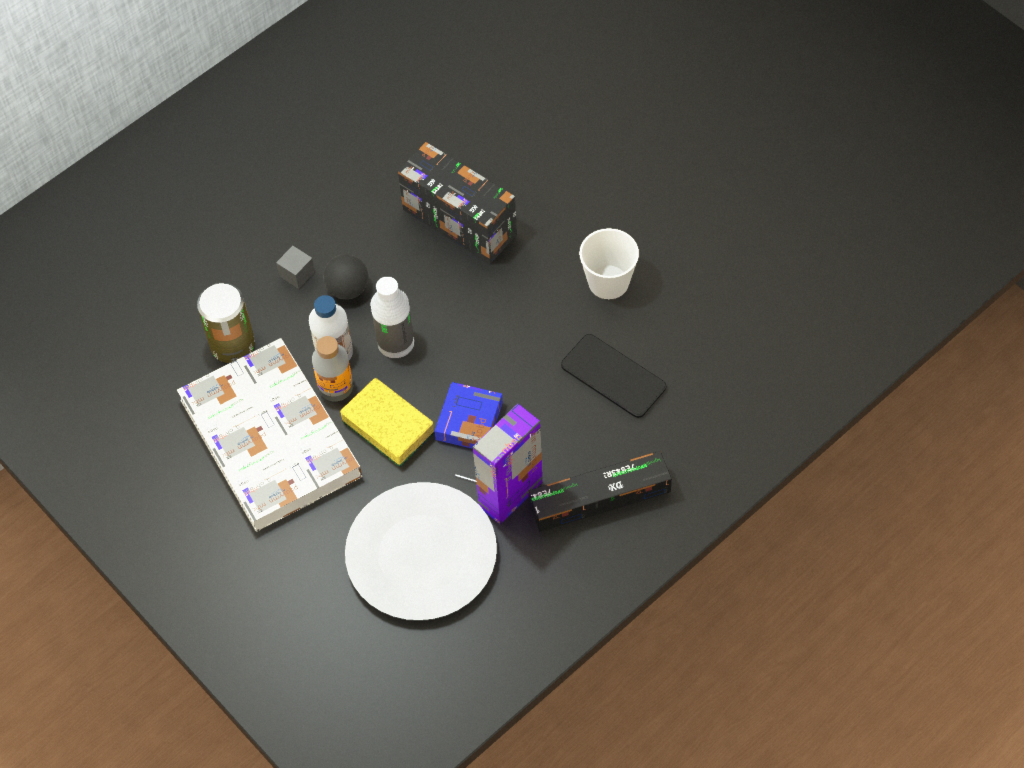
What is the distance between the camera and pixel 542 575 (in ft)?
9.16

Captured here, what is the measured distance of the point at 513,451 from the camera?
270.2 cm

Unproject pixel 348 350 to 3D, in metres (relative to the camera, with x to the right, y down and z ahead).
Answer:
(-0.236, -0.048, 2.955)

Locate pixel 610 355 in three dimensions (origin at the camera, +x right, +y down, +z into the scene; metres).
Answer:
(0.142, -0.041, 2.955)

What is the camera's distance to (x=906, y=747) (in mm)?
3281

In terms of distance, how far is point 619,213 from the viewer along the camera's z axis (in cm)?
308.9

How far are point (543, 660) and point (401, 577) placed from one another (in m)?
0.23

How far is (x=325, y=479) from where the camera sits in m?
2.84

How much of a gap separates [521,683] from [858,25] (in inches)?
48.57

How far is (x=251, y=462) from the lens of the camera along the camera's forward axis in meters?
2.86

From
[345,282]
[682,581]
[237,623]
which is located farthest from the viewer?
[682,581]

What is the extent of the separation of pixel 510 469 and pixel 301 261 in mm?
514

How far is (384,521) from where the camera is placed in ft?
9.29

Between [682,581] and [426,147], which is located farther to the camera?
[682,581]

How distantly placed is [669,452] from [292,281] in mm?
620

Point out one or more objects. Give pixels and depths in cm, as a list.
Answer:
- cup (609, 262): 303.3 cm
- box (467, 415): 289.2 cm

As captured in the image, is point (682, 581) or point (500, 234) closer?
point (500, 234)

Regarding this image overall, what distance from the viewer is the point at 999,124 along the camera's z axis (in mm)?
3149
